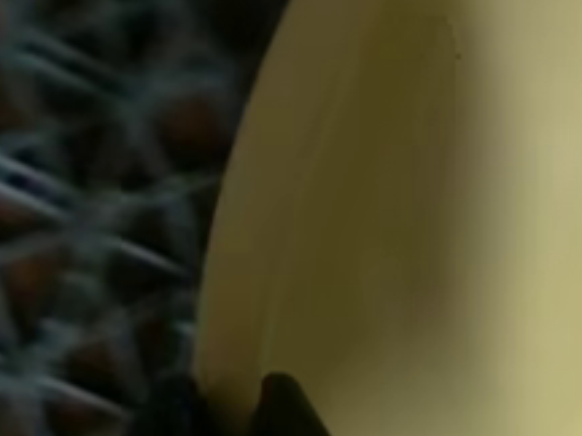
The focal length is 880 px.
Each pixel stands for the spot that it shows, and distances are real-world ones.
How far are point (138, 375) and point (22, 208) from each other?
0.245ft

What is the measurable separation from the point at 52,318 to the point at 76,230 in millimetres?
33

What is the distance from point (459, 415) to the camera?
0.16 metres

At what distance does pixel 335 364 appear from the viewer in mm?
131

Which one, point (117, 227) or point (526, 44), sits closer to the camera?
point (526, 44)

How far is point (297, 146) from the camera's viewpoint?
0.09m

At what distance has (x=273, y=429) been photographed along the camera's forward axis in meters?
0.08

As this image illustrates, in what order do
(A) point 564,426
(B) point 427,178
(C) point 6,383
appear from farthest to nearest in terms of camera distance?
(C) point 6,383, (A) point 564,426, (B) point 427,178

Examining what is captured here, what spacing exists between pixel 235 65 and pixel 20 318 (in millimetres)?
129

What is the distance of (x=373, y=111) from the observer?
12.5 centimetres

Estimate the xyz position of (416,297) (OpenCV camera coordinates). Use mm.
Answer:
(19, 12, 143)

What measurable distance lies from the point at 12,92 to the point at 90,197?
0.162ft

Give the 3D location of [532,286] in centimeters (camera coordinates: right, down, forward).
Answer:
(4.4, 1.2, 16.7)

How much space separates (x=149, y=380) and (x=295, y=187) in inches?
9.97

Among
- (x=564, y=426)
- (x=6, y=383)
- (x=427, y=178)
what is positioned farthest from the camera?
(x=6, y=383)

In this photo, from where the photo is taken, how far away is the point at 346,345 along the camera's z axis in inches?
5.19

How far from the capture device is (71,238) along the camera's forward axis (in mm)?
322

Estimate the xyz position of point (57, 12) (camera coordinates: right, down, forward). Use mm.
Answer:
(-91, -80, 328)

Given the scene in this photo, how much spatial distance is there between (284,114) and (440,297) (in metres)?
0.07

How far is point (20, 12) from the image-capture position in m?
0.32

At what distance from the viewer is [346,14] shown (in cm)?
8.8

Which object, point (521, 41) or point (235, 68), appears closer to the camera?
point (521, 41)

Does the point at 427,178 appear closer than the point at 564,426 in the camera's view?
Yes
